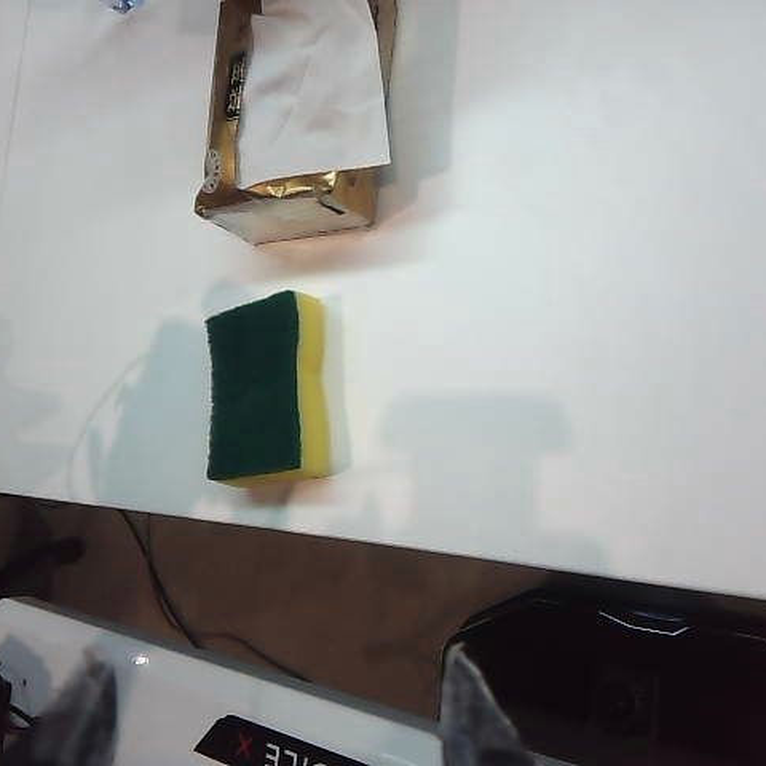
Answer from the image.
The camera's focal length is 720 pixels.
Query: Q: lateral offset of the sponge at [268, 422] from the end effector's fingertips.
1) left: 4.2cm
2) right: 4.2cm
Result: 1
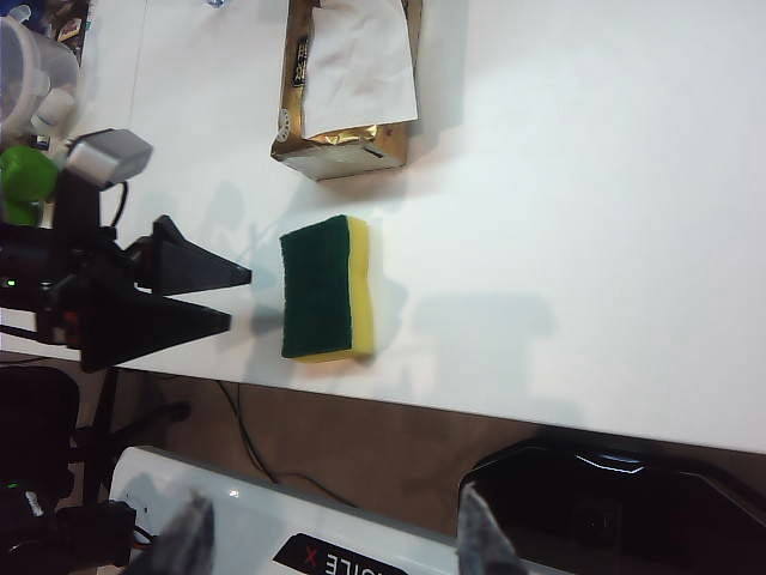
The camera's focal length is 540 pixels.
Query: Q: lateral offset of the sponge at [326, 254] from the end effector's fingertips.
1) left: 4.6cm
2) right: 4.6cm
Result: 1
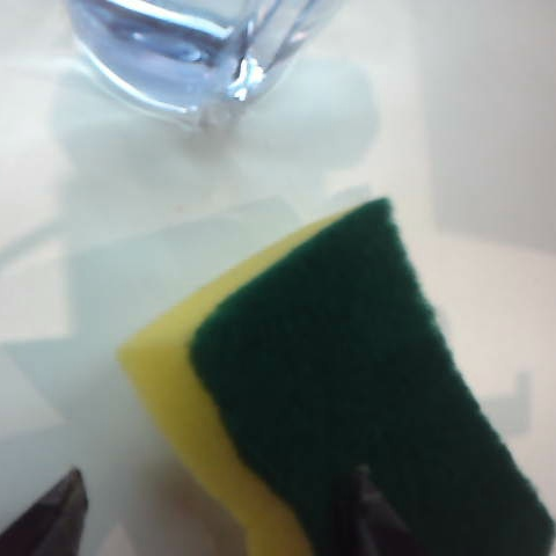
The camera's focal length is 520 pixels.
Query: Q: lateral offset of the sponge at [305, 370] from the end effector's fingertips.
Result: right: 1.8cm
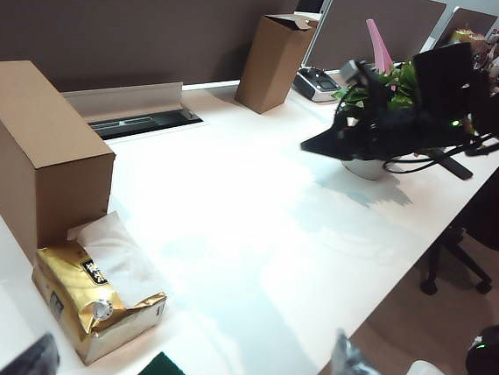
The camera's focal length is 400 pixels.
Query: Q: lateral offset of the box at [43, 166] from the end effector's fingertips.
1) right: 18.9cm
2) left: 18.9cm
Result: 2
